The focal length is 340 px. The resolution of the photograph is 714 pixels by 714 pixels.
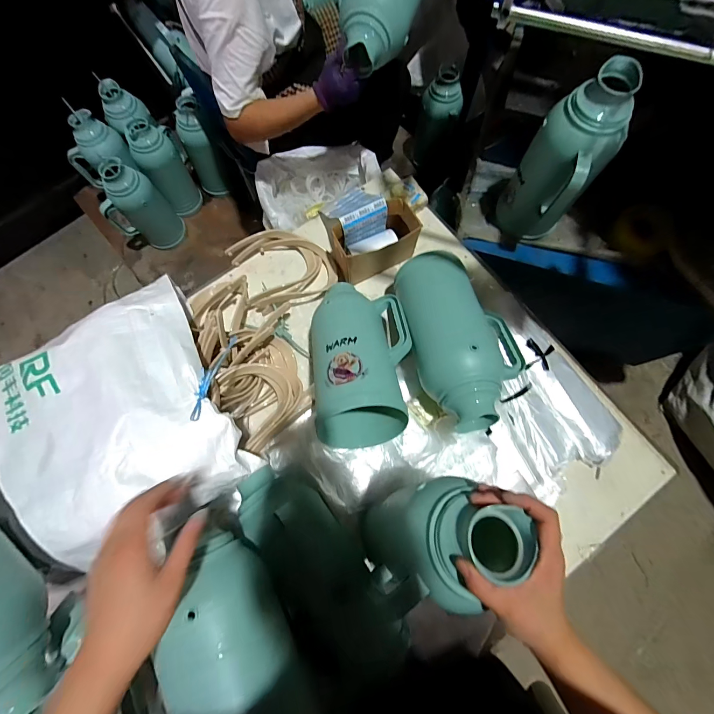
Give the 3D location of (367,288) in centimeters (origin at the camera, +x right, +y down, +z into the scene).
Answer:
(2.5, -16.5, 82.0)

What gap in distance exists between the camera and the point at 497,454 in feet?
2.168

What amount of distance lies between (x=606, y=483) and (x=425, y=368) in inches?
19.26

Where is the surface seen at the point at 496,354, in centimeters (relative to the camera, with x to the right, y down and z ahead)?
(24.5, -0.5, 60.0)

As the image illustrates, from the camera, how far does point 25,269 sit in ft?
4.980

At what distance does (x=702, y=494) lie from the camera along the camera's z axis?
1.318 metres

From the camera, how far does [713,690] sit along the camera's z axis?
46.02 inches

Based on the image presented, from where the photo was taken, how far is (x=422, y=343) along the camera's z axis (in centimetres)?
63.9

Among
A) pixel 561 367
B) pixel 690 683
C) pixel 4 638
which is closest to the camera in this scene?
pixel 4 638

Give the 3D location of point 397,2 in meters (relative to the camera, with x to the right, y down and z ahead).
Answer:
(0.080, -0.706, 0.681)

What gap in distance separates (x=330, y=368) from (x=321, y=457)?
193mm

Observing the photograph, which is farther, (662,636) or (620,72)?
(662,636)

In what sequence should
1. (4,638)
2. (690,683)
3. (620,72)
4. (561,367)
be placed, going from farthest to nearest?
(690,683) > (561,367) > (620,72) > (4,638)

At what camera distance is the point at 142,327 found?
22.92 inches

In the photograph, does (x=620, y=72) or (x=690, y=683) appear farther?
(x=690, y=683)

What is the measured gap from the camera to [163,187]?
4.372ft

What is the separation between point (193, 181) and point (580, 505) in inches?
68.68

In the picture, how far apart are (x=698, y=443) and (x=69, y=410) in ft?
6.188

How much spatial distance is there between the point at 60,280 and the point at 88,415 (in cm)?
146.9

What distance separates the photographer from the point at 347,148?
1081 millimetres

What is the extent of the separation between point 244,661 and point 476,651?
0.457m

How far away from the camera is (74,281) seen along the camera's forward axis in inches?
60.29

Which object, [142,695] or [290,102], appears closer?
[142,695]
